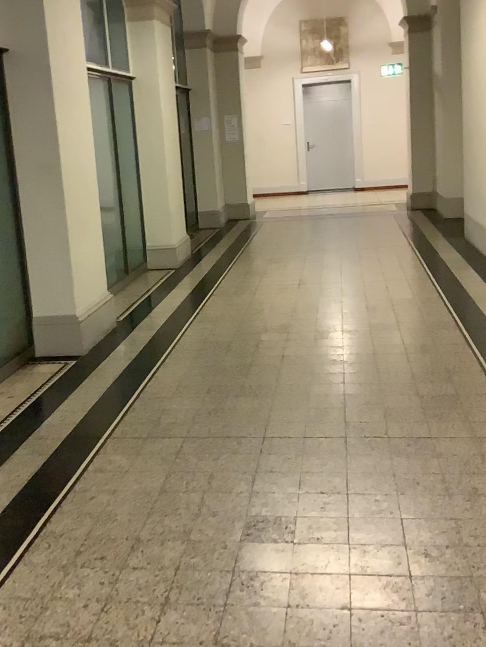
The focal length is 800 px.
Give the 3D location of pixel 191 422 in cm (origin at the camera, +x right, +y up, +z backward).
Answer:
(-28, -53, -431)

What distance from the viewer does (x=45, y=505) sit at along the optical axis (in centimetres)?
342

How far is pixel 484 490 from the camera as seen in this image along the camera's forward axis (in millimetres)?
3326

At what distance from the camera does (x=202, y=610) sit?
8.73ft

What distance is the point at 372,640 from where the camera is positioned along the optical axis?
97.4 inches

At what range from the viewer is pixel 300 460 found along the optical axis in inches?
147

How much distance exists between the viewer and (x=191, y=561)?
9.66 ft

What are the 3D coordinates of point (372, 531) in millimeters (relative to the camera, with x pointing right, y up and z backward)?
(474, -765, -3068)

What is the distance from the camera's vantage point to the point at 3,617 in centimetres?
266

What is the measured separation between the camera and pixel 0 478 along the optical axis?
3.72m

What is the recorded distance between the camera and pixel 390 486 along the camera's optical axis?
3.41 metres

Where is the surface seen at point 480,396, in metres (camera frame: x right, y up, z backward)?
(1.26, -0.38, -4.37)
